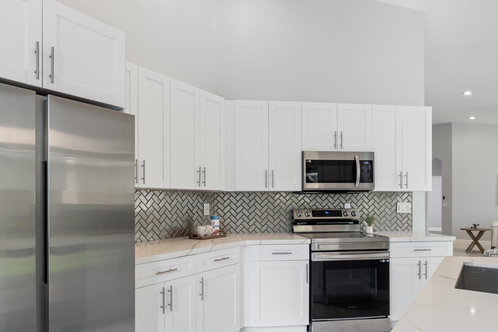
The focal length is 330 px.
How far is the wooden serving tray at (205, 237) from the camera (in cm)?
309.4
